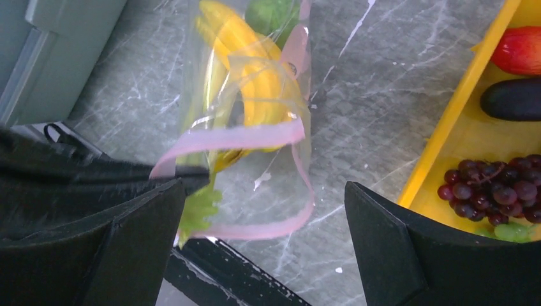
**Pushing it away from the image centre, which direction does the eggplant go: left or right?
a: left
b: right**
b

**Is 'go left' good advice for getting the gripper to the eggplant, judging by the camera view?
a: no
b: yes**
a

